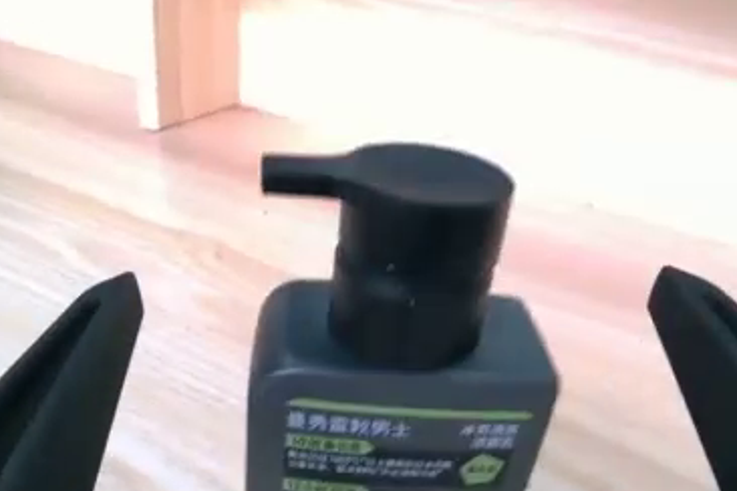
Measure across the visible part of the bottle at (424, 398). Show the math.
True size ≈ 5.8 cm
Edges: (248, 394), (554, 401)
Apparent size = √((554 - 248)² + (401 - 394)²) = 306 px
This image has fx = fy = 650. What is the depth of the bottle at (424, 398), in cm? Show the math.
Distance = focal length × true size / apparent size = 650 × 5.8 / 306 = 12.3 cm
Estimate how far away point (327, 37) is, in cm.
52.5
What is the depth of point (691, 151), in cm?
43.2
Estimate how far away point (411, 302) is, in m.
0.111
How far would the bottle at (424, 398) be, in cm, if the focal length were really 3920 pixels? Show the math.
Distance = focal length × true size / apparent size = 3920 × 5.8 / 306 = 74.3 cm
